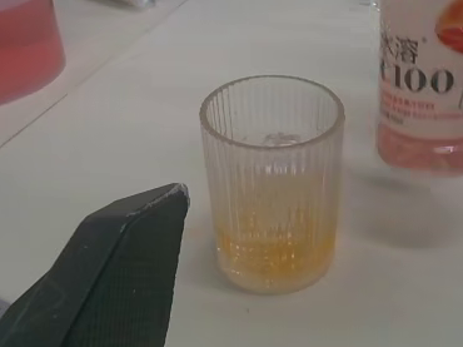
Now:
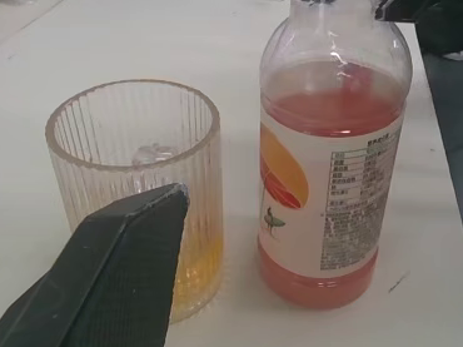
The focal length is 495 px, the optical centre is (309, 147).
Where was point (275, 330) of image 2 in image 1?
[384, 303]
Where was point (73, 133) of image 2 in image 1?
[219, 118]
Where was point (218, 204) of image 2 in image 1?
[336, 187]
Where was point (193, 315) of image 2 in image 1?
[309, 285]
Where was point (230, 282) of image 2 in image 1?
[341, 260]
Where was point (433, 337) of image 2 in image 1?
out of view
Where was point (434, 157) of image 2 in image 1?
out of view
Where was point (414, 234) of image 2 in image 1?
out of view
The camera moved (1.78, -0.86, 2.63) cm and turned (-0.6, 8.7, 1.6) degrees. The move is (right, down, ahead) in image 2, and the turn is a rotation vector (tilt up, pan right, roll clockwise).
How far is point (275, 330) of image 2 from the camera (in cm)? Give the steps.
Match in image 1: (384, 303)
Lens distortion: small
Corrected for the turn = (384, 303) rotated by (0.6, -8.7, -1.6) degrees = (312, 294)
Parallax in x = 312 - 275 = 37 px
Pixels from centre = 312 - 309 = 3 px
Depth = (focal length · move right - pixels from centre · move ahead) / parallax = (495 · 1.78 - 3 · 2.63) / 37 = (881.1 - 7.89) / 37 = 873.21 / 37 = 23.6 cm
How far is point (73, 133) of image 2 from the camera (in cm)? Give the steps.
Match in image 1: (219, 118)
Lens distortion: small
Corrected for the turn = (219, 118) rotated by (0.6, -8.7, -1.6) degrees = (138, 115)
Parallax in x = 138 - 73 = 65 px
Pixels from centre = 138 - 309 = -171 px
Depth = (focal length · move right - pixels from centre · move ahead) / parallax = (495 · 1.78 - (-171) · 2.63) / 65 = (881.1 - (-449.73)) / 65 = 1330.83 / 65 = 20.5 cm
